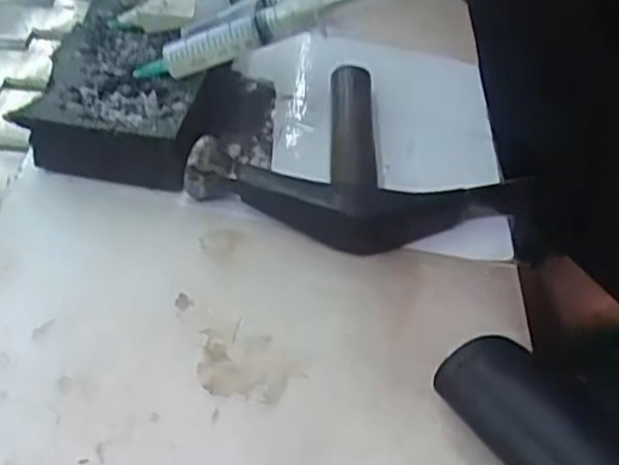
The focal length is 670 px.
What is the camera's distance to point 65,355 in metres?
0.269

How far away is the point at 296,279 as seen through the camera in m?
0.304

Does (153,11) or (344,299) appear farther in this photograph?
(153,11)

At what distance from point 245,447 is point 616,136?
0.587 metres

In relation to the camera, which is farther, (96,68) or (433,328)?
(96,68)

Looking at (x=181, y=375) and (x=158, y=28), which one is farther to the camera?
(x=158, y=28)

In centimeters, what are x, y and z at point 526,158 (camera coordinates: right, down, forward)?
(22.8, -7.7, 72.2)

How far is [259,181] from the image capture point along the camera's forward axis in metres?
0.319

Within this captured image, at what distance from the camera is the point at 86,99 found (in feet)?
1.090

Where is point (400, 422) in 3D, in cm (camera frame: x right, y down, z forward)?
(3.6, 7.5, 26.3)

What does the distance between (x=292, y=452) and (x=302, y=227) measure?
11.1cm

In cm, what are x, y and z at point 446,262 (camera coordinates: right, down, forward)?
(6.5, 1.4, 32.5)

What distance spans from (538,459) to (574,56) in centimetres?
39.9

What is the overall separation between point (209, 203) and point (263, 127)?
0.227 feet

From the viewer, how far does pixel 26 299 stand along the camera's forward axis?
287mm

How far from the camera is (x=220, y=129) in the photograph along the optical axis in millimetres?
354

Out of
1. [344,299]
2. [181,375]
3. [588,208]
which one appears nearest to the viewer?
[181,375]

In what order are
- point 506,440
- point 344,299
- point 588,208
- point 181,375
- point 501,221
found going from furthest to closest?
point 588,208
point 501,221
point 344,299
point 181,375
point 506,440

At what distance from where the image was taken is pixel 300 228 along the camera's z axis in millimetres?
322

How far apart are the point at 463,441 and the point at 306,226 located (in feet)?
0.394

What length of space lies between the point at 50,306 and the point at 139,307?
0.037m

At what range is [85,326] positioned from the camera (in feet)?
0.924

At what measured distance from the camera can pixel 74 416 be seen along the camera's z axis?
251 millimetres
